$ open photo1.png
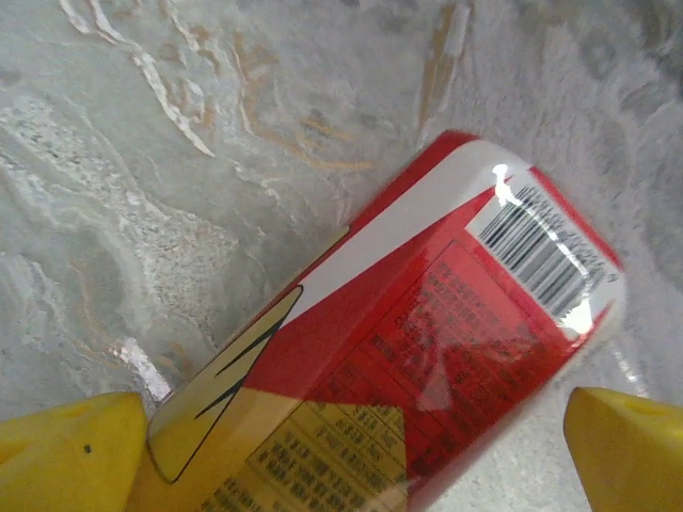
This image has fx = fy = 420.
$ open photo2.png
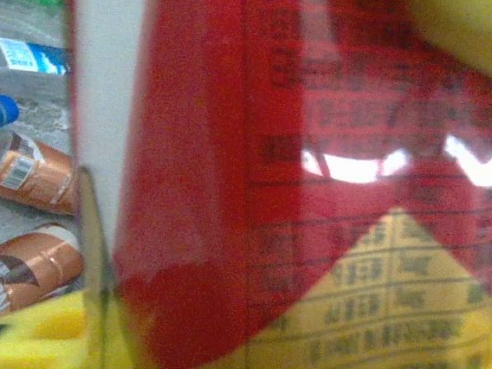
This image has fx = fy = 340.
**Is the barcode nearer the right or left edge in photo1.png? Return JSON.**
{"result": "right"}

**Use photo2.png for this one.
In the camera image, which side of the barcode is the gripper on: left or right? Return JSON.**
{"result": "right"}

